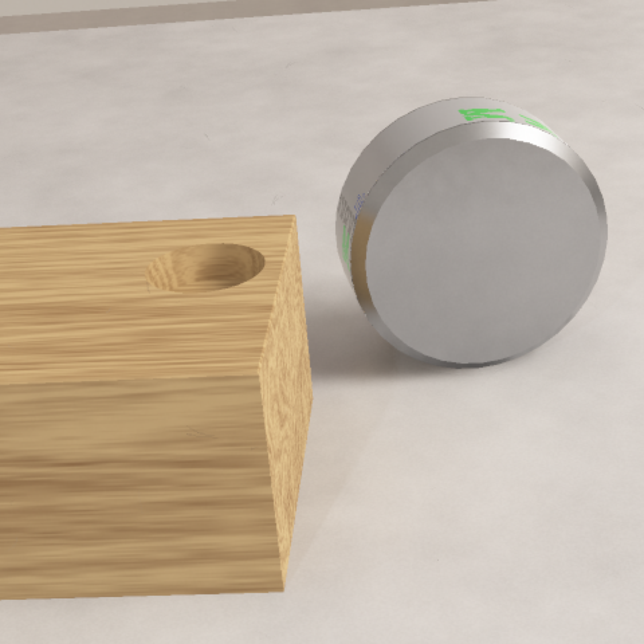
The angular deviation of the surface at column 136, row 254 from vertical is 90 deg.
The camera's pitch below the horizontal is 26 deg.
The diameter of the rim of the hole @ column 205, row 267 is 3.4 centimetres.
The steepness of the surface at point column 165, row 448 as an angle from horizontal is 90 deg.
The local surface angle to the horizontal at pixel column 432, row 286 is 90 deg.
